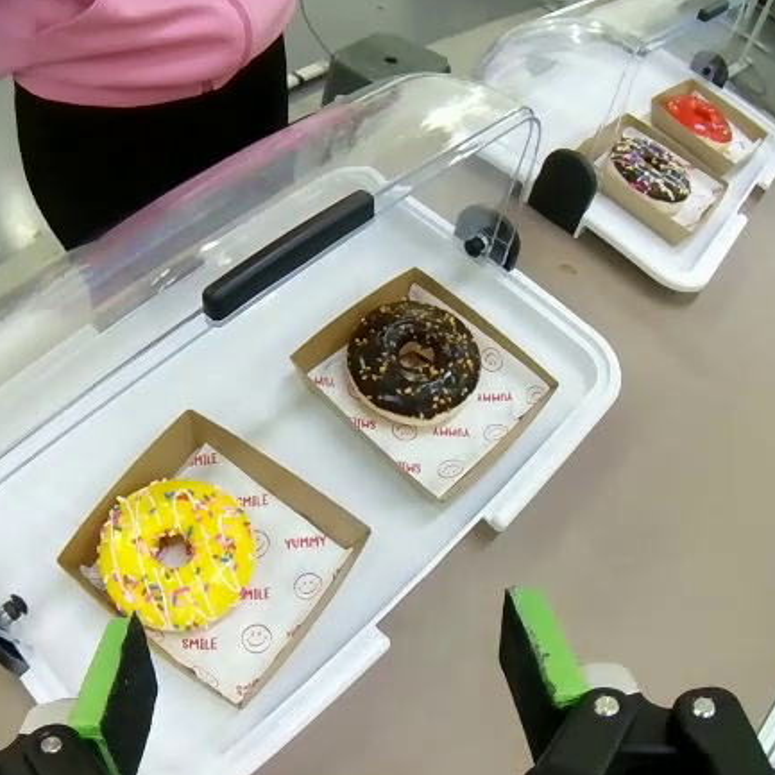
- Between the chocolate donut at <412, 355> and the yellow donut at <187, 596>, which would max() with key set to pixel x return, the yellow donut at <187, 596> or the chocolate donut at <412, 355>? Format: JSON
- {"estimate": "the chocolate donut"}
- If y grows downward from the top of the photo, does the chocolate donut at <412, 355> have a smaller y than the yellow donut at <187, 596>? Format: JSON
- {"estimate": "yes"}
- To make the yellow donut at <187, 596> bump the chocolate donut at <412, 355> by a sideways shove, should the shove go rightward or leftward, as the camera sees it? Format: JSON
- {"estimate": "rightward"}
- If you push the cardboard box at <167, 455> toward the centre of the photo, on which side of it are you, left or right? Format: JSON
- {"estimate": "left"}
